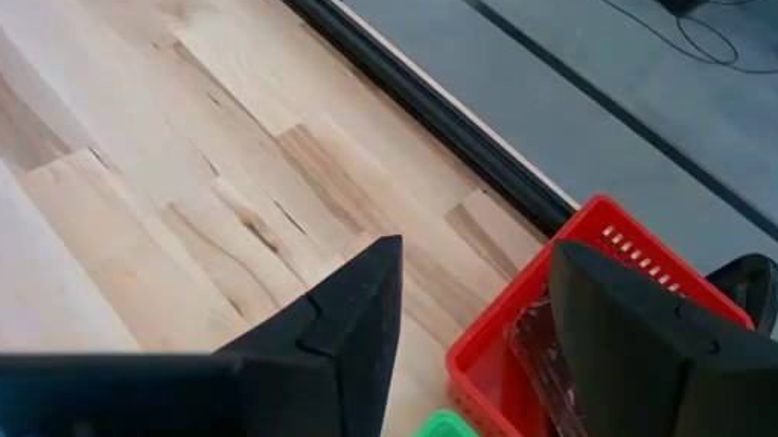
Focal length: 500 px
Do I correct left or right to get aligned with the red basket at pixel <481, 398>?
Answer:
right
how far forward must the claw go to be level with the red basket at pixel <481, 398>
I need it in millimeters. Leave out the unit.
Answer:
70
